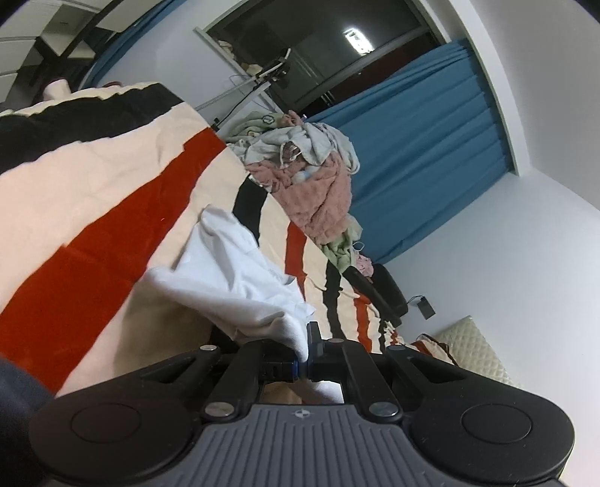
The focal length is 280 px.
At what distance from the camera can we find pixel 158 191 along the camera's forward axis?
0.404 m

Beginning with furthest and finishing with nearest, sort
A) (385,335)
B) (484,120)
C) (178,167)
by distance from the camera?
(484,120) > (385,335) > (178,167)

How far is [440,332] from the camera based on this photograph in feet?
5.534

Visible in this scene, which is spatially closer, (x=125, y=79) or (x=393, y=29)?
(x=125, y=79)

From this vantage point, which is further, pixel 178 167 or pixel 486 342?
pixel 486 342

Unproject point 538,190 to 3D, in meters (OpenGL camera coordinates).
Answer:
(2.101, 0.636, -1.767)

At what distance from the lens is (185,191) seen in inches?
19.02

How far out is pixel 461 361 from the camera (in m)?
1.408

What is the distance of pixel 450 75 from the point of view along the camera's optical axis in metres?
1.604

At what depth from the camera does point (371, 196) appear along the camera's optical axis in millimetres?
2136

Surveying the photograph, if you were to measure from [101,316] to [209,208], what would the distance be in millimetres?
311

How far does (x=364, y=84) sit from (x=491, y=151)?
1.320m

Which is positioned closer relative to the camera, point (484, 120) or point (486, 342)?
point (486, 342)

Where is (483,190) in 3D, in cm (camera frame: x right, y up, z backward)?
(172.3, 68.0, -220.1)

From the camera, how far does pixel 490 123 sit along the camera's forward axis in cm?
184.4

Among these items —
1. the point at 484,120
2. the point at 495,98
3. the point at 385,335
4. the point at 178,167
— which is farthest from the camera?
the point at 484,120

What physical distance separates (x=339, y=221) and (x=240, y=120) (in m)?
0.923

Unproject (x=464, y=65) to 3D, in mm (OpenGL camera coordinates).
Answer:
(1293, 1578, -1547)

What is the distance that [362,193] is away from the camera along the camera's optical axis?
2136 millimetres

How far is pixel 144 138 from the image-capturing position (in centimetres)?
43.0

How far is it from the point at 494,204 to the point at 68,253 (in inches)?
108.13

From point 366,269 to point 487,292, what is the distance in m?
0.936

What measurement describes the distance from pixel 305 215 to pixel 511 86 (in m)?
2.070
